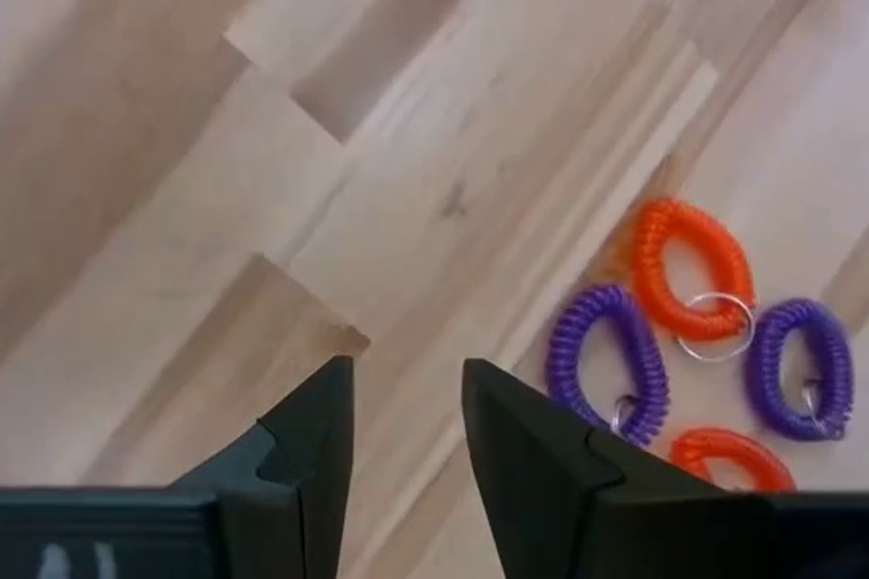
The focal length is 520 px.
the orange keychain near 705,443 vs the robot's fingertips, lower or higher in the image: lower
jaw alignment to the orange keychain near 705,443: 0.120 m to the right, 0.068 m down
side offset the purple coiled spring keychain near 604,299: 0.071 m to the right
